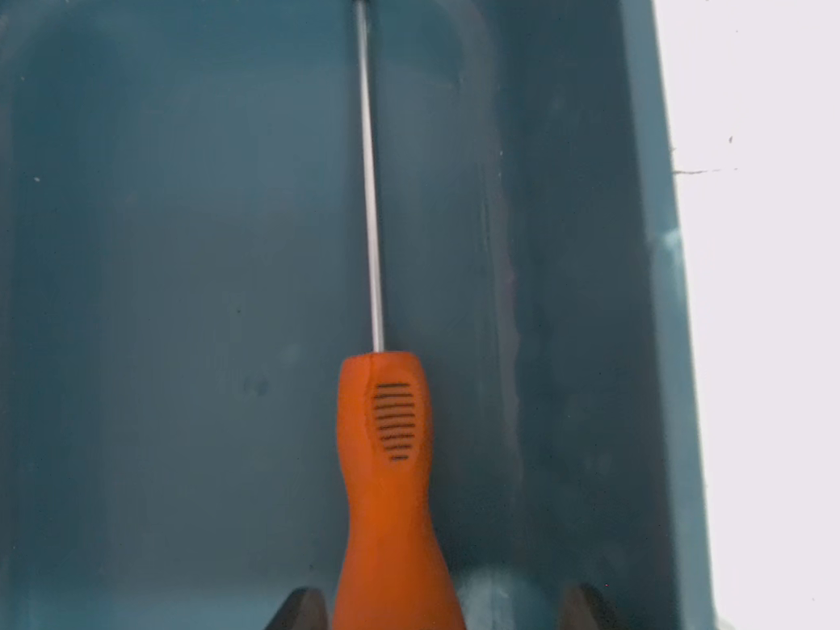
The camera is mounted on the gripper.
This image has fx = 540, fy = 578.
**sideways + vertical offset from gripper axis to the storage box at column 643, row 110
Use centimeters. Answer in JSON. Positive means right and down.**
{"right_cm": 3.7, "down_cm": -7.3}

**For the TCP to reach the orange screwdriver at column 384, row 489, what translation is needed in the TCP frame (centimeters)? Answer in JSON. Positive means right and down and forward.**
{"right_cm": -0.5, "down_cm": -0.5, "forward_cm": 1.7}

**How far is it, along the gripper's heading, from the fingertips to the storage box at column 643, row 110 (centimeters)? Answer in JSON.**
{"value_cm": 2.7}

